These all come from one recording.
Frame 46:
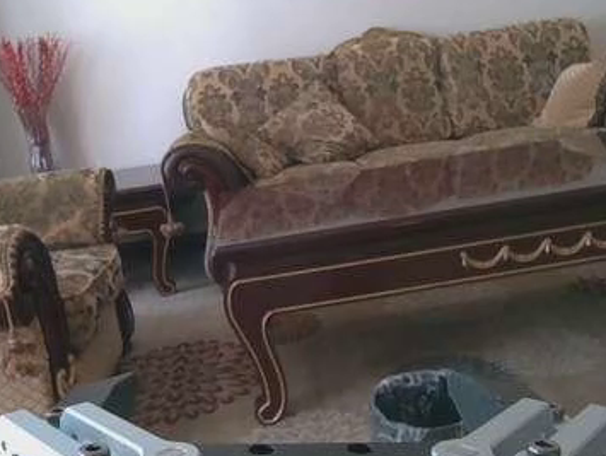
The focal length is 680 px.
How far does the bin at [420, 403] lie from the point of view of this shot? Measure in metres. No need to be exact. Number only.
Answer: 1.4
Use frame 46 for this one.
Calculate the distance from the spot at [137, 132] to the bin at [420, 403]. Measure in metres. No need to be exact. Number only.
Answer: 2.7
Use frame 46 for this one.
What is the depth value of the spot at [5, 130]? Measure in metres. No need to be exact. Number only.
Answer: 3.6
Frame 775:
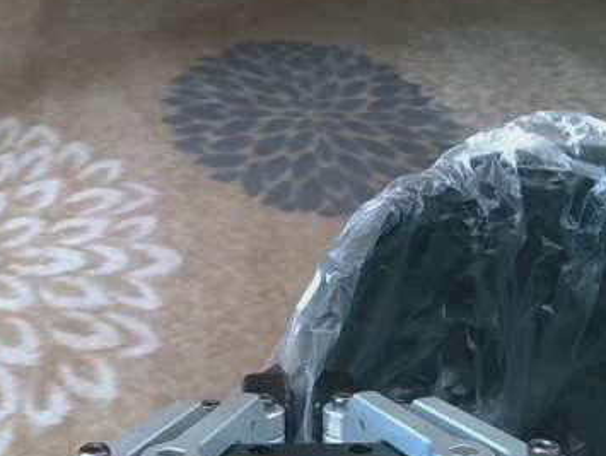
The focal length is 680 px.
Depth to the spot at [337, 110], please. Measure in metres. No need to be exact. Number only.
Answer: 0.9
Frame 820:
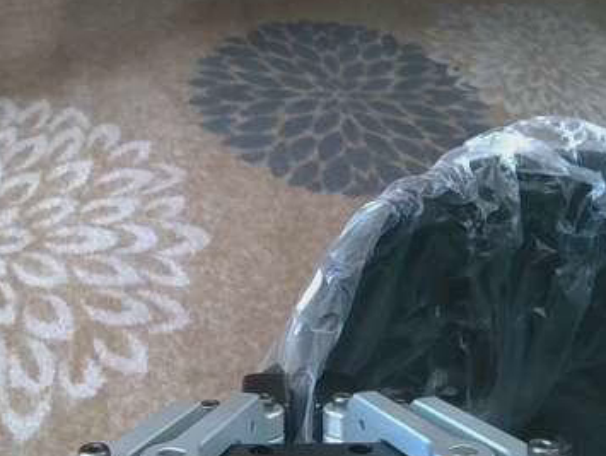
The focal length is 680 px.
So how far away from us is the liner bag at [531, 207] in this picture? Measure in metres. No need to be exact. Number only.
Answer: 0.2
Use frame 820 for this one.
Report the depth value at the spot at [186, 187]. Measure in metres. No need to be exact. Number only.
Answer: 0.7
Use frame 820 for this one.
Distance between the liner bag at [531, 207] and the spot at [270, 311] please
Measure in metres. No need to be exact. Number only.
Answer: 0.4
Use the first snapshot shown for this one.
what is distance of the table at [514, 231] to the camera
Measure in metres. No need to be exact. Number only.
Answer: 1.8
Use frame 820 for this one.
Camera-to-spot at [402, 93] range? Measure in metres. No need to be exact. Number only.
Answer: 0.9
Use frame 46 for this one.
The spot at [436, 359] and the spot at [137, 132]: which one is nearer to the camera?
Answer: spot at [436, 359]
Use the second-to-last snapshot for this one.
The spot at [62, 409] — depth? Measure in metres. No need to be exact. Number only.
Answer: 0.5
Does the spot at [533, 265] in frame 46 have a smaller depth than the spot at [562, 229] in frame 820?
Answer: No
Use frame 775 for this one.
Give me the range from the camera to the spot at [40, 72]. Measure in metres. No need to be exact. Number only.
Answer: 0.8
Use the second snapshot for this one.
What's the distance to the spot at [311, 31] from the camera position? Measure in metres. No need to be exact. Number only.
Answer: 1.0
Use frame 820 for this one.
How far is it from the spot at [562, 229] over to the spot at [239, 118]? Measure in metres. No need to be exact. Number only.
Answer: 0.6
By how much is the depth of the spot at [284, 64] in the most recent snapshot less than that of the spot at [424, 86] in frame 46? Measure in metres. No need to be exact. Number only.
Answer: 2.5
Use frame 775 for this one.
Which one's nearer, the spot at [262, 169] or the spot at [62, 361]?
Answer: spot at [62, 361]
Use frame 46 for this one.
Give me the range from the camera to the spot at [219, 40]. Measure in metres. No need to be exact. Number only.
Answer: 3.6
